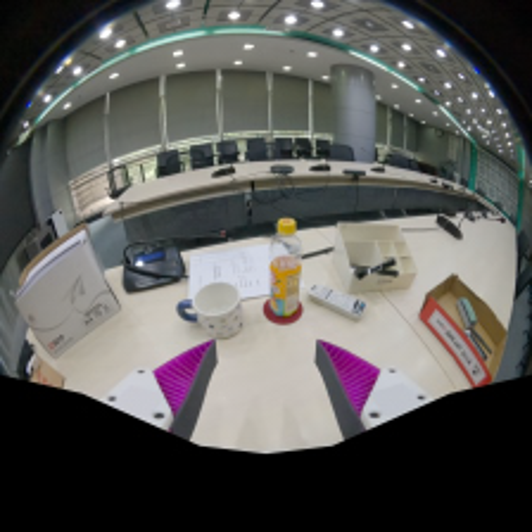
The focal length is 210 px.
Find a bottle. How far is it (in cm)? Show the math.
Position in the image: (286, 248)
Edge pixels: (270, 267), (299, 268)
Span in the image = sqrt((299 - 270)**2 + (268 - 267)**2) = 29 px
Physical span ~ 5.1 cm
Distance from the camera = focal length * physical span / span in the image = 210 * 5.1 / 29 = 36.9 cm
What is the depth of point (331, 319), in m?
0.436
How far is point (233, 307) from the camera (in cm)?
37.4
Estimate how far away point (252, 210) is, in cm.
197.8
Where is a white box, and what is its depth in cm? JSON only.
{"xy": [362, 245], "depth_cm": 52.3}
